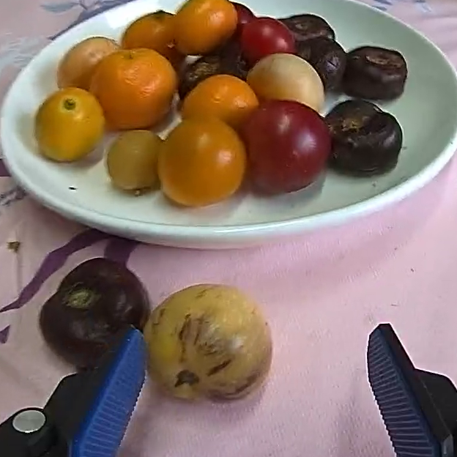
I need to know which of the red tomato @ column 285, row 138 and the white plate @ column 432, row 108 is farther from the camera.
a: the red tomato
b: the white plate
b: the white plate
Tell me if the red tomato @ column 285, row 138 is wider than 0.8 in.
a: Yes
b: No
a: Yes
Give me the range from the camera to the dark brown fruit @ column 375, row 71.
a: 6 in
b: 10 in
b: 10 in
